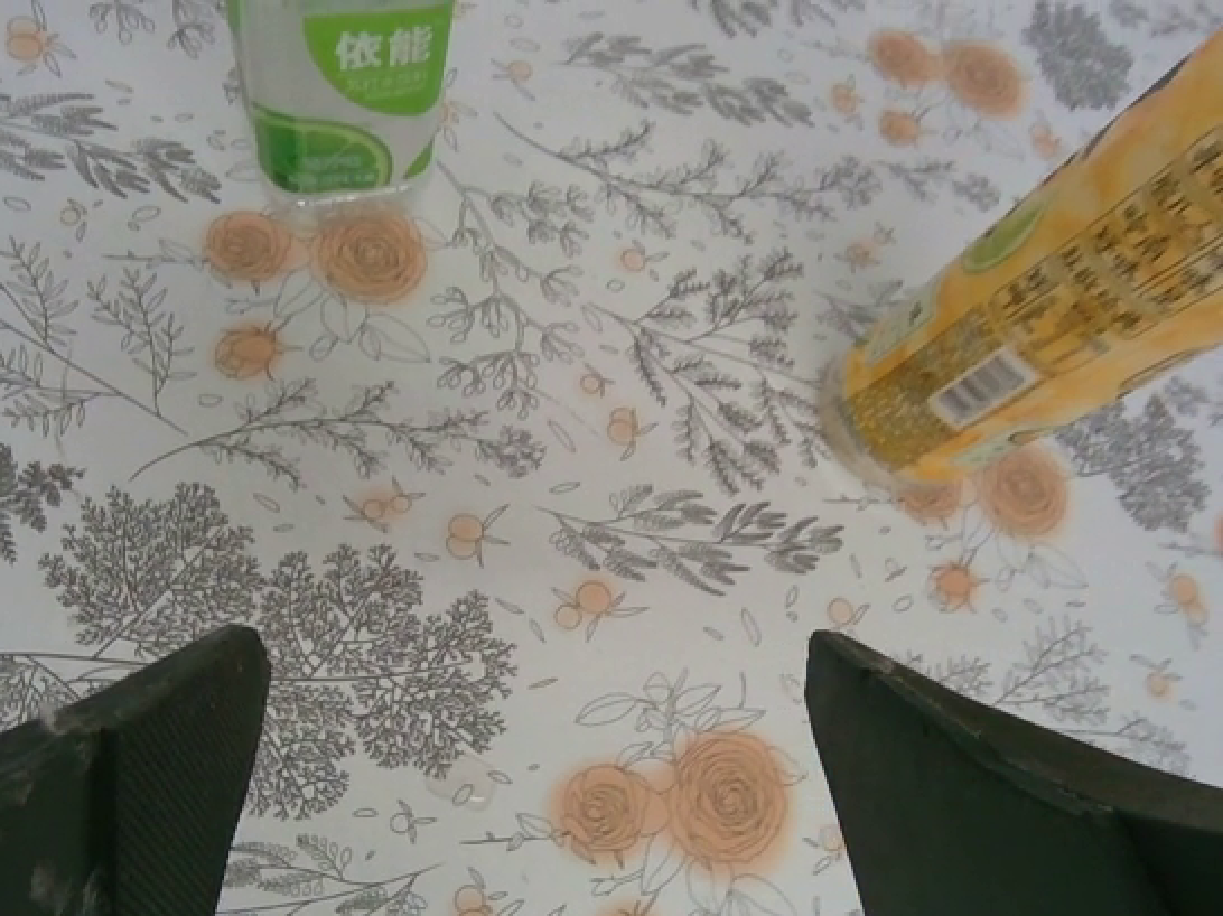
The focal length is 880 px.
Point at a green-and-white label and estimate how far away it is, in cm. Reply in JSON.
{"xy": [341, 101], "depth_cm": 24.4}
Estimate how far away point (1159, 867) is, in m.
0.065
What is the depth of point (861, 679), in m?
0.117
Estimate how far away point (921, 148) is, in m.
0.372
